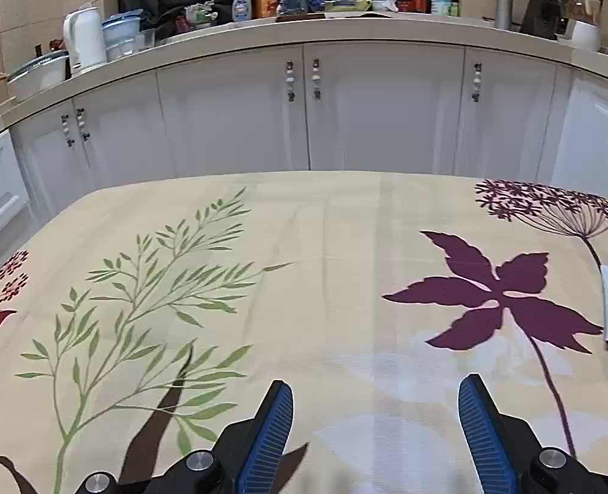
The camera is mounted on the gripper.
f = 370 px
**Question:** Out of the spot at [262, 322] and the spot at [243, 282], which is closer in?
Options: the spot at [262, 322] | the spot at [243, 282]
**Answer:** the spot at [262, 322]

**Question:** What's the camera's distance to the spot at [96, 88]?
Options: 176 cm | 98 cm
**Answer:** 98 cm

**Question:** Quick one: depth of the spot at [336, 484]?
Options: 13 cm | 8 cm
**Answer:** 13 cm

